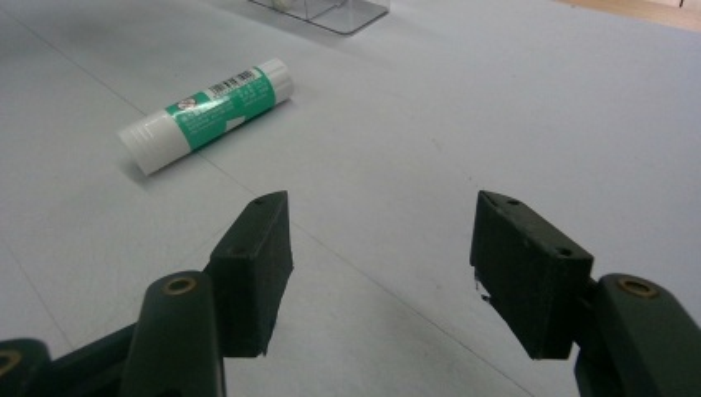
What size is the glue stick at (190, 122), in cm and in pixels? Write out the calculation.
Actual size ≈ 9.4 cm
Edge pixels: (131, 154), (287, 71)
Size in pixels = √((287 - 131)² + (154 - 71)²) = 177 px
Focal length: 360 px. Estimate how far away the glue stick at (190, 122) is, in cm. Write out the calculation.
Depth = focal length × actual size / size in pixels = 360 × 9.4 / 177 = 19.1 cm
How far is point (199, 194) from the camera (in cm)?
17.9
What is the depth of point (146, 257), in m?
0.157
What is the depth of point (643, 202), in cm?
16.5
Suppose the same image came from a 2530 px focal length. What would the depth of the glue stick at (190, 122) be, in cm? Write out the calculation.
Depth = focal length × actual size / size in pixels = 2530 × 9.4 / 177 = 134.4 cm
